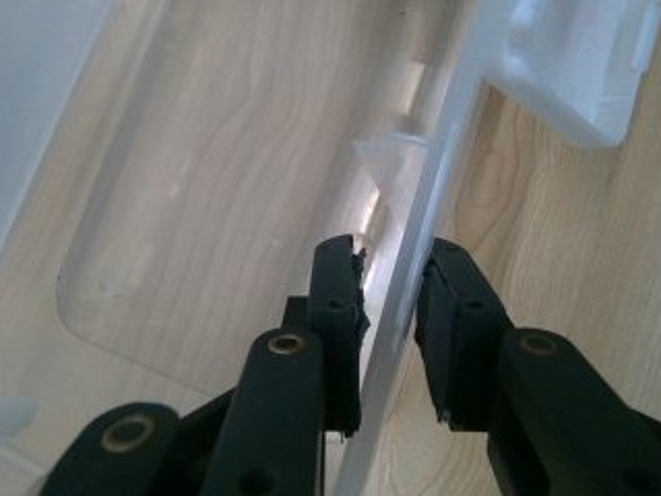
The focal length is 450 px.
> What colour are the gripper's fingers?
Black
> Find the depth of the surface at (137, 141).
roughly 23.0 centimetres
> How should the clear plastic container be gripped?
Grip its rim gently but firmly, so the thin plastic doesn't bend or crack.
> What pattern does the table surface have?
It has a wavy wood-grain pattern.
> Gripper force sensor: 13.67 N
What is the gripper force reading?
13.67 N
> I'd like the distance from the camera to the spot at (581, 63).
roughly 11.9 centimetres
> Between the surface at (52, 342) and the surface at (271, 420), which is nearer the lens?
the surface at (271, 420)
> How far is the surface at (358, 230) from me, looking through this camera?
roughly 19.3 centimetres
